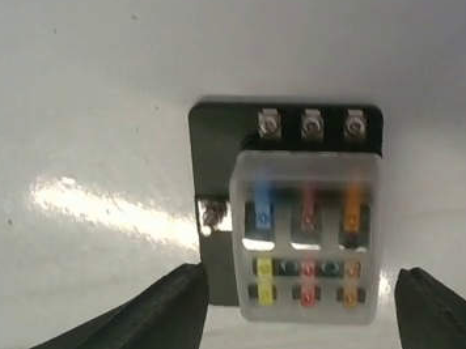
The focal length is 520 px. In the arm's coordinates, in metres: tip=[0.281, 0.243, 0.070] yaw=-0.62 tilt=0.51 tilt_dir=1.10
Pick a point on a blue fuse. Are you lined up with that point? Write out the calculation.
Blue fuse: pixel (262, 192)
Spot straight below the gripper: (301, 238)
Offset right in the image: about -0.012 m
Offset up in the image: about 0.016 m
Image right, in the arm's axes = (cos(yaw), sin(yaw)) = (cos(-0.62), sin(-0.62)) = (0.814, -0.581)
Image up, in the arm's axes = (-sin(yaw), cos(yaw)) = (0.581, 0.814)
Move = offset right * image right + offset up * image up = -0.012 * (0.814, -0.581) + 0.016 * (0.581, 0.814) = (0.000, 0.020) m
New position = tip + move = (0.281, 0.243) + (0.000, 0.020) = (0.281, 0.263) m
Distance to move = sqrt(0.000^2 + 0.020^2) = 0.02000 m
Lined up (within 0.02 m)? 0.02000 >= 0.02, so no
